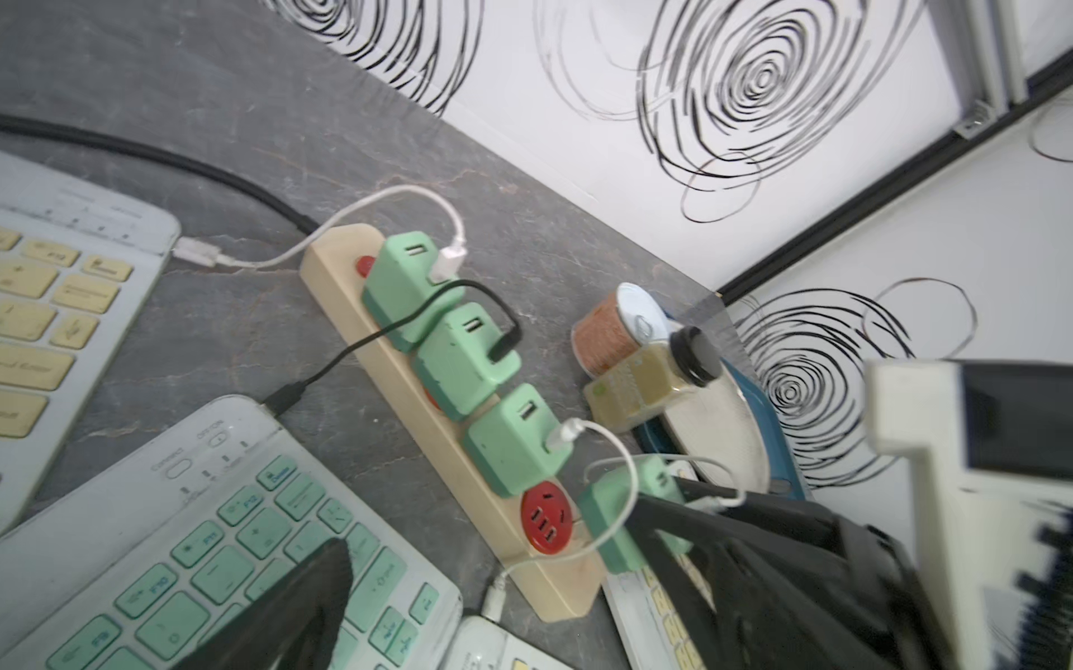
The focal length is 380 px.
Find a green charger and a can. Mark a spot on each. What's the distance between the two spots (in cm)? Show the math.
Green charger: pixel (504, 438), depth ≈ 17.5 cm
Can: pixel (623, 322), depth ≈ 31.7 cm
Offset across the image ≈ 10.6 cm
Depth offset = 31.7 - 17.5 = 14.2 cm
Distance = √(offset across the image² + depth offset²) = √(10.6² + 14.2²) = 17.7 cm
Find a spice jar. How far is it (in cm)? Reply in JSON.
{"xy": [650, 380], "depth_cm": 27.9}
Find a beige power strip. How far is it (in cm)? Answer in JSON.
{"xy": [560, 587], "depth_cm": 19.9}
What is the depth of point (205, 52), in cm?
26.3
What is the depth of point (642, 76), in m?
0.451
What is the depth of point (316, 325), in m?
0.216
